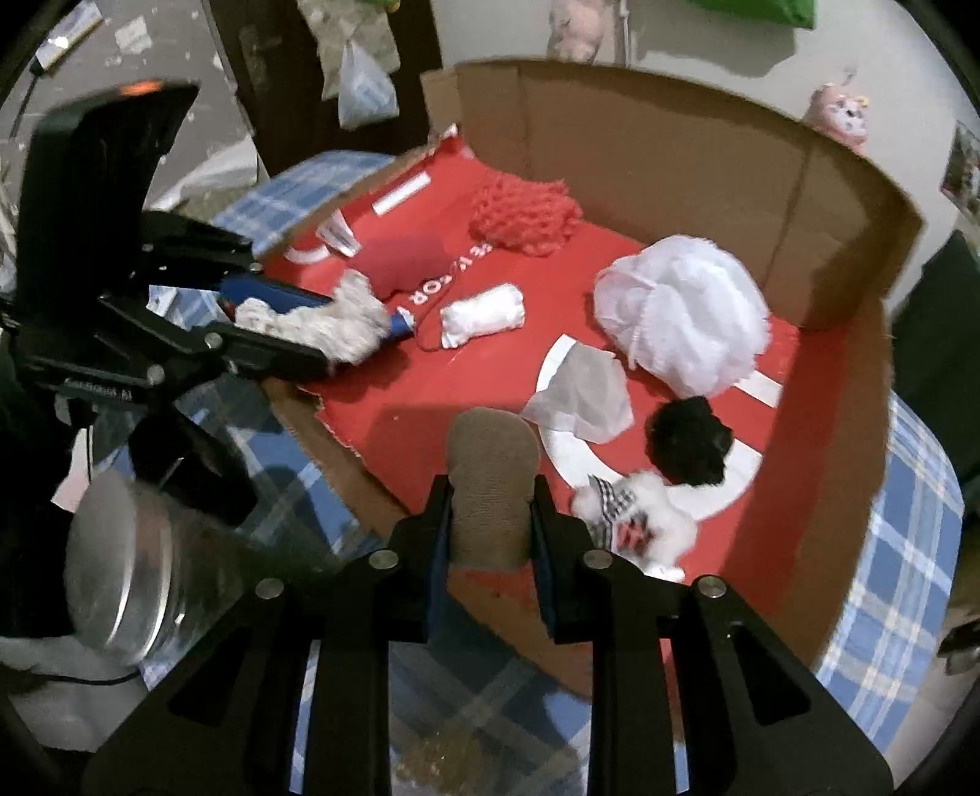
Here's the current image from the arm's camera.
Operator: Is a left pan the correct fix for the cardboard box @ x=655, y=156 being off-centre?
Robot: no
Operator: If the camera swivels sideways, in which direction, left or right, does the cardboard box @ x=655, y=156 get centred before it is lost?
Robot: right
